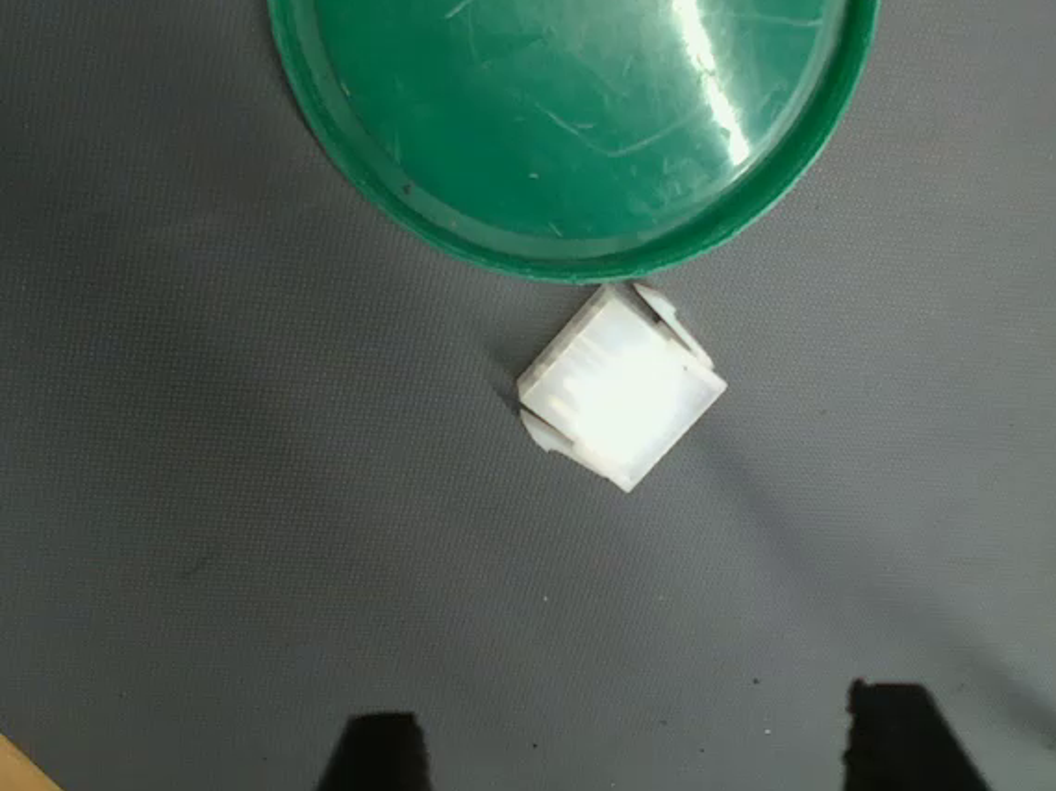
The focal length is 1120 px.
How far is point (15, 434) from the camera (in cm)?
17.9
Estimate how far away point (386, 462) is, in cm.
18.8
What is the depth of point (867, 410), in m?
0.196
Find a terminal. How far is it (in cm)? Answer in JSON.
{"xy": [621, 388], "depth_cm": 18.0}
